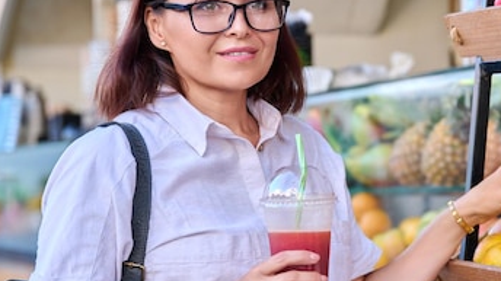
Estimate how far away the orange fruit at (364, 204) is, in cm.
462.1
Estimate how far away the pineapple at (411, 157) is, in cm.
441.8
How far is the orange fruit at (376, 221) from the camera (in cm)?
454.7
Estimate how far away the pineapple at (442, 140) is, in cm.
419.1
